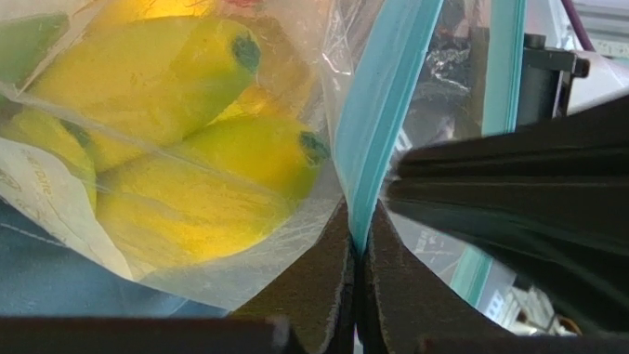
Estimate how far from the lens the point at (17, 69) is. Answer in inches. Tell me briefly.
The camera sees the point at (17, 69) at a depth of 7.3 in.
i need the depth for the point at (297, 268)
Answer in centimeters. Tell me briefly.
The z-distance from the camera to the point at (297, 268) is 10.0 cm.
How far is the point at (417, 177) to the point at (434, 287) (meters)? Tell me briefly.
The distance of the point at (417, 177) from the point at (434, 287) is about 0.077 m.
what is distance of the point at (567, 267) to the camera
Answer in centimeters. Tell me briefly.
The camera is separated from the point at (567, 267) by 14.1 cm.
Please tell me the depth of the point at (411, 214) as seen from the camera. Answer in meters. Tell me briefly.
Looking through the camera, the point at (411, 214) is about 0.165 m away.
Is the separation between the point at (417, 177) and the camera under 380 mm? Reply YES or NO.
YES.
